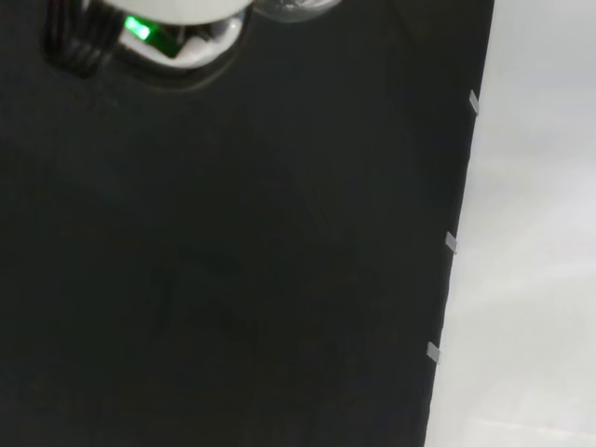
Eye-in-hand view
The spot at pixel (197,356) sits 0.423 metres from the camera.
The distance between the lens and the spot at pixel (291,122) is 0.524 metres.
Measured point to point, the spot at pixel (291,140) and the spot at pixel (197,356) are 0.214 metres apart.
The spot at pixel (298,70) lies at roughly 0.533 metres from the camera.
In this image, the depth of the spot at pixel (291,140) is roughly 0.524 metres.
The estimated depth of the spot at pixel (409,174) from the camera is 0.733 metres.
